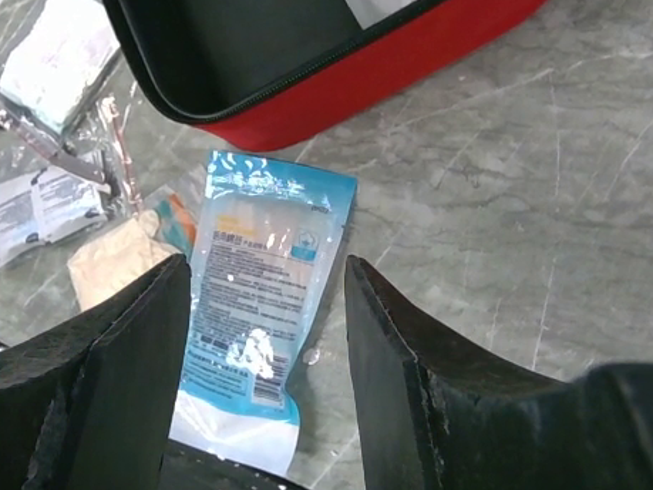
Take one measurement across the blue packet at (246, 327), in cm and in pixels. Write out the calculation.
True size ≈ 17.5 cm
Opposite edges: (217, 454), (285, 162)
Apparent size = √((285 − 217)² + (454 − 162)²) = 300 px
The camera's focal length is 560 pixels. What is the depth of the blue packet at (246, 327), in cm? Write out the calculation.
Distance from the camera = focal length × true size / apparent size = 560 × 17.5 / 300 = 32.7 cm
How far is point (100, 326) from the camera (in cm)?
9.4
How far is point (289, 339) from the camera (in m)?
0.31
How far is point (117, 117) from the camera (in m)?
0.39
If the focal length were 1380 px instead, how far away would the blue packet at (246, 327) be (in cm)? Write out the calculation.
Distance from the camera = focal length × true size / apparent size = 1380 × 17.5 / 300 = 80.5 cm
